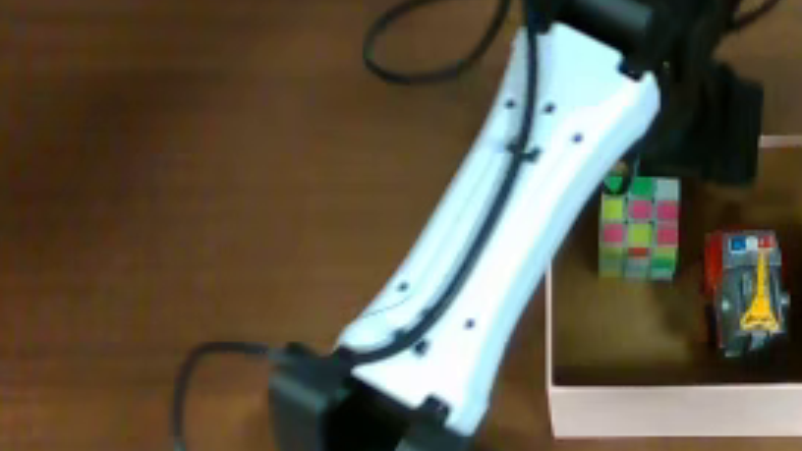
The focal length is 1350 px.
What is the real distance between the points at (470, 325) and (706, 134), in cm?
25.3
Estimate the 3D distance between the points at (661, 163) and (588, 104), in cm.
18.9
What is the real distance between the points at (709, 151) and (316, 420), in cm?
30.0
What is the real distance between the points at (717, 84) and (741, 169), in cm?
5.1
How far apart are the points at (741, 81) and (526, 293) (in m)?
0.266
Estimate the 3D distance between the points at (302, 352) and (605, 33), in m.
0.189
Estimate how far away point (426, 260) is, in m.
0.575
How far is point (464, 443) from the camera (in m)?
0.553
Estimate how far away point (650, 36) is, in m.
0.581
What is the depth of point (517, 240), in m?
0.573
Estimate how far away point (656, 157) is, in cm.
76.4
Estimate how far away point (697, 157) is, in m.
0.764
